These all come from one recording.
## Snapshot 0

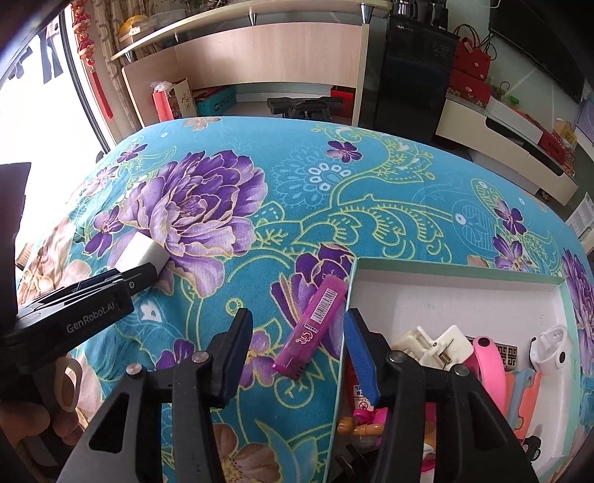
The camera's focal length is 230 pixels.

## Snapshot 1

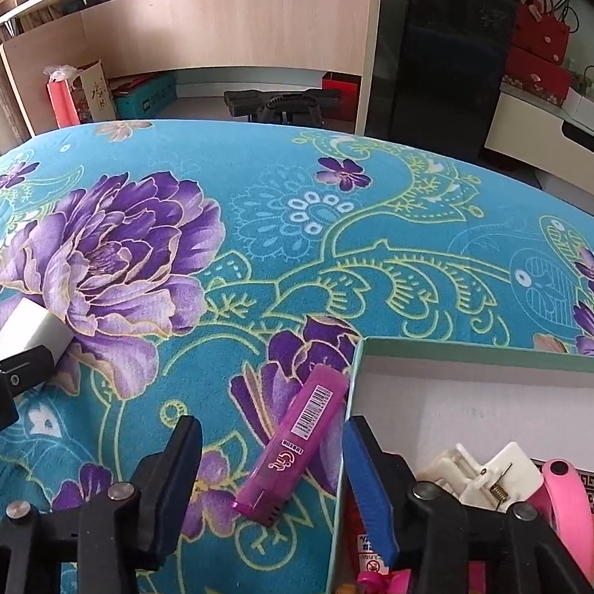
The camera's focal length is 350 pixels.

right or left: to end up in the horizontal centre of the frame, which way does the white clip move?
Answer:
left
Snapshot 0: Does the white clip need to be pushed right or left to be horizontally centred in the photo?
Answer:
left
